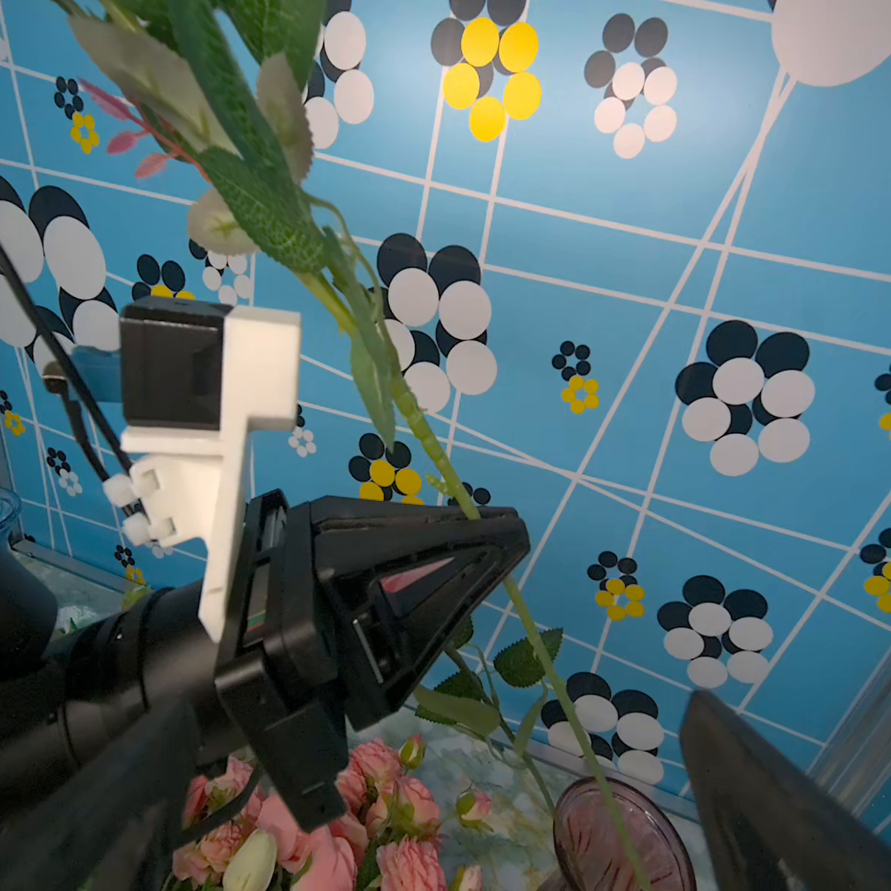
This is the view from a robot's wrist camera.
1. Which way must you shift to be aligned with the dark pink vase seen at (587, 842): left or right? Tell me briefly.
Going by the photo, right.
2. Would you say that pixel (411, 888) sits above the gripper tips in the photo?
No.
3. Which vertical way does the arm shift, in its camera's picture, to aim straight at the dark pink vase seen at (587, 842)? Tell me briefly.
Nudge it down.
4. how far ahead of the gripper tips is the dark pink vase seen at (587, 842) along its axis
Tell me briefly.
Around 14.6cm forward.
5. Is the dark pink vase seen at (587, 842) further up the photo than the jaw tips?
No.
